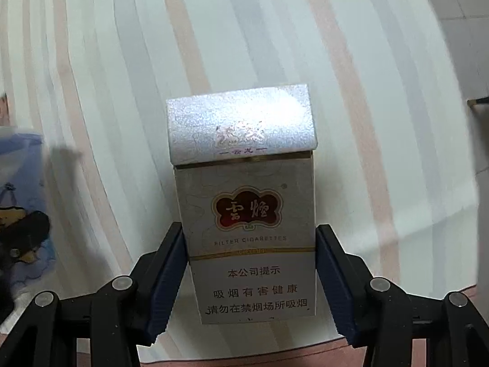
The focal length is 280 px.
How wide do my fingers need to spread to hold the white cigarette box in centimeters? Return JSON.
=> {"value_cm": 5.3}
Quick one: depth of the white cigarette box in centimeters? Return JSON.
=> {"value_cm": 10.2}
